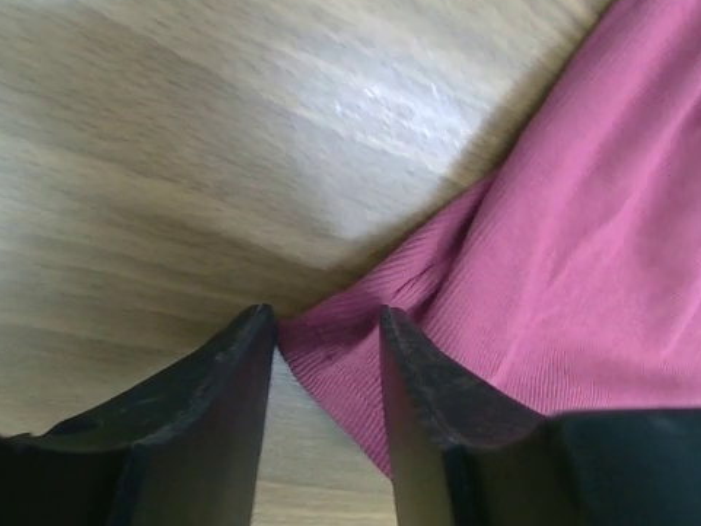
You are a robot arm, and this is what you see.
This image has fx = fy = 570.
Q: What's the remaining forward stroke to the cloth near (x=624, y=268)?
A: Approx. 3.3 centimeters.
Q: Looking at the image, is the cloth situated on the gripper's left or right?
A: Right.
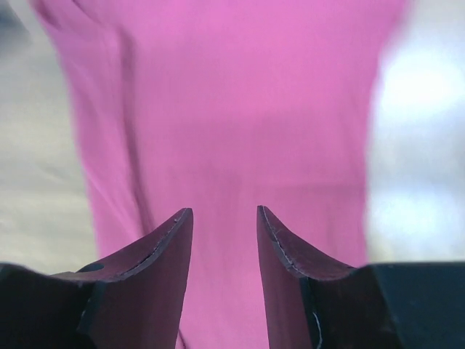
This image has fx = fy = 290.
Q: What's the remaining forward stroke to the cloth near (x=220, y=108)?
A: Approx. 11.4 centimeters.
